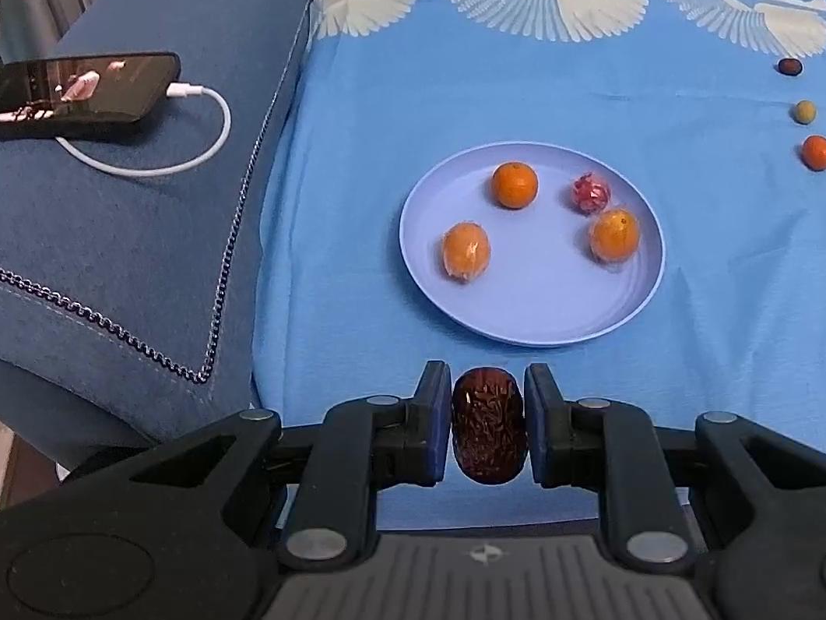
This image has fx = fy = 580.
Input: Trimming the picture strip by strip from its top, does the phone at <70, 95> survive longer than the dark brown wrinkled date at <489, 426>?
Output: no
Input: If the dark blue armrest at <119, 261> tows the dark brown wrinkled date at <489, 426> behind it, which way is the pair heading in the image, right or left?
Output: left
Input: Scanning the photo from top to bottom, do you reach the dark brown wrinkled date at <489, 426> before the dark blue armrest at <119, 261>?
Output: no
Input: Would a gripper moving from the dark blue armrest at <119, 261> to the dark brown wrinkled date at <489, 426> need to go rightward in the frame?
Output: yes
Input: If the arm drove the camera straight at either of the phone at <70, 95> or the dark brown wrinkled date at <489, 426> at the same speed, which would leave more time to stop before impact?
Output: the phone
